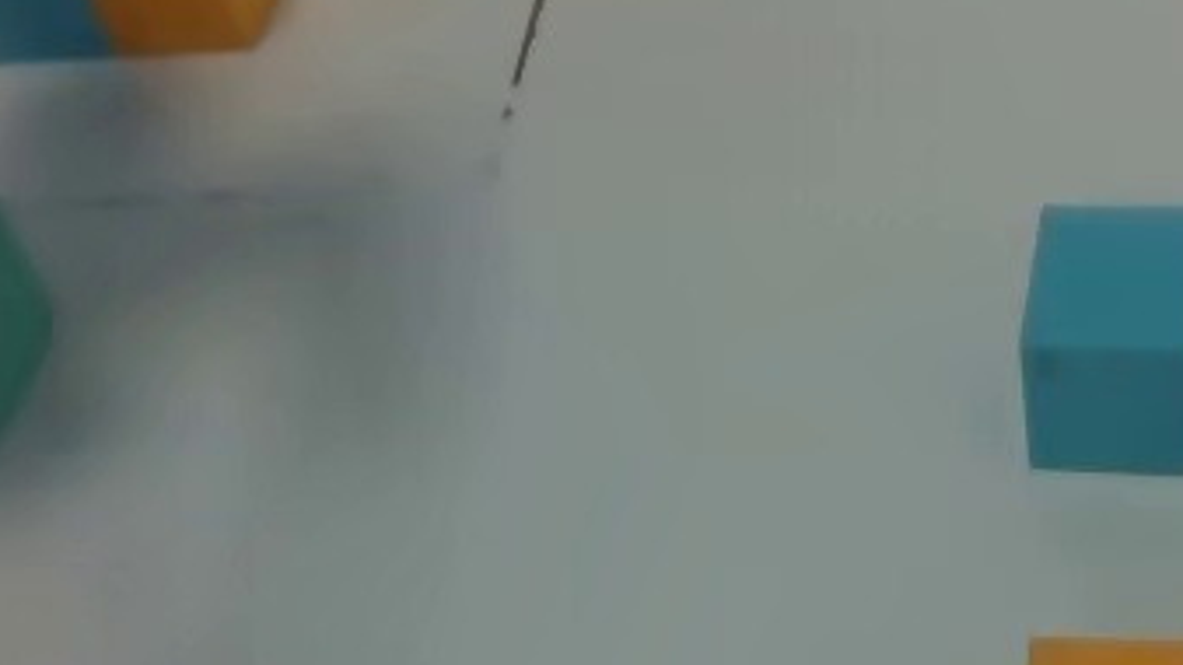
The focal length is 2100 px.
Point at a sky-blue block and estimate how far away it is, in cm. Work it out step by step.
Location: (1125, 334)
Edge pixels: (1125, 470), (1130, 211)
Apparent span = √((1130 − 1125)² + (470 − 211)²) = 259 px
True span ≈ 5.2 cm
Depth = focal length × true span ÷ apparent span = 2100 × 5.2 ÷ 259 = 42.2 cm
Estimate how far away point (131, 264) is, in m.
0.516
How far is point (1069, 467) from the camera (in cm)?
43.4
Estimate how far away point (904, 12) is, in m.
0.527
